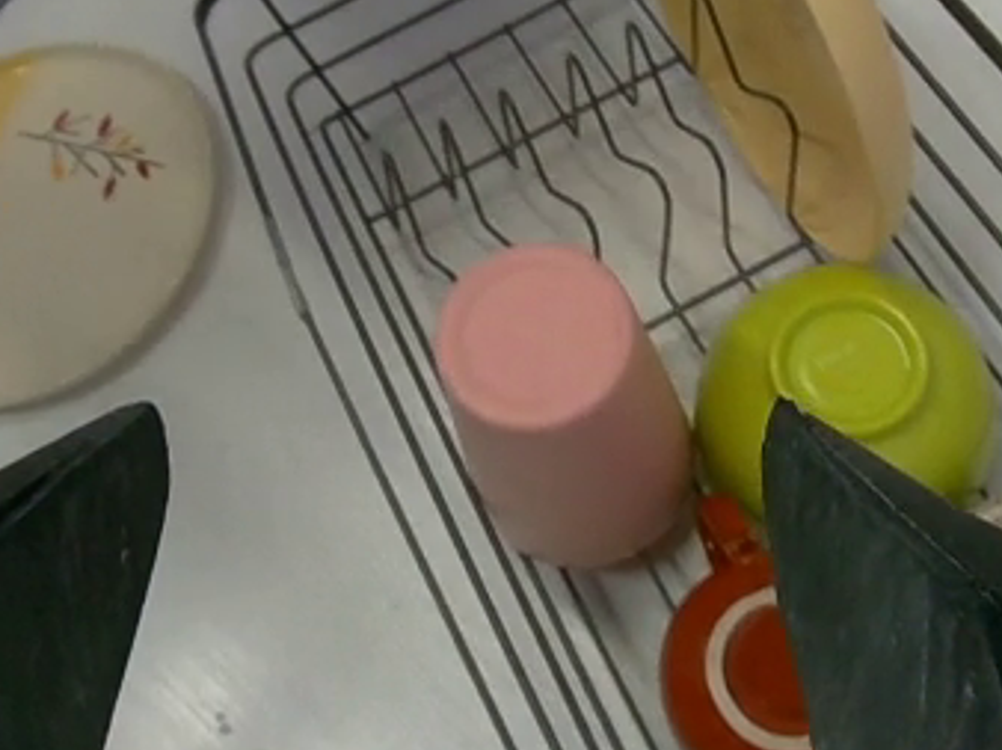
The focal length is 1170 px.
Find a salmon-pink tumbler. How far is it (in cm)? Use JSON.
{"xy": [567, 413], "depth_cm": 33.2}
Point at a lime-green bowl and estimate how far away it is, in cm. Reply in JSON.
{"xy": [855, 342], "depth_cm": 40.0}
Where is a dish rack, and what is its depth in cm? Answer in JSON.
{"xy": [455, 81], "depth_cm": 57.8}
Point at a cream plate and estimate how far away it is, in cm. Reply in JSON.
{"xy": [25, 229], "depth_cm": 59.2}
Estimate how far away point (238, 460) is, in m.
0.518
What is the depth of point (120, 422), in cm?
13.4
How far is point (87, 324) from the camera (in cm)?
56.0
